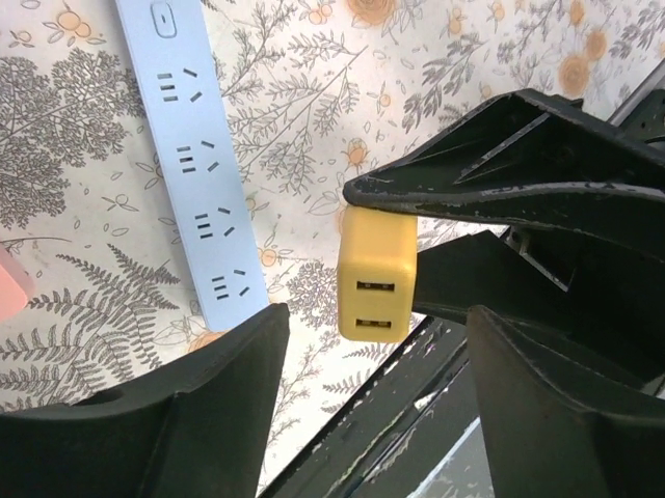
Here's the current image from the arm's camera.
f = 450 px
Prompt: If one sentence says the pale blue power strip is not left of centre and another says the pale blue power strip is not right of centre, which sentence is correct, the first or the second?
Response: the second

Prompt: Does moving the yellow plug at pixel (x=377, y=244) a short way to the right in the image take it farther from the pale blue power strip?
Response: yes

Prompt: With only the camera's flash as light, would the yellow plug receive less flash light than the pale blue power strip?
Response: no

Prompt: If the yellow plug were perfectly sharp in this shot, would any blur on the pale blue power strip come from it being behind the focus or in front of the focus?
Response: behind the focus

Prompt: Suppose the image is a map with north at the top. Is the yellow plug north of the pale blue power strip?
Response: no

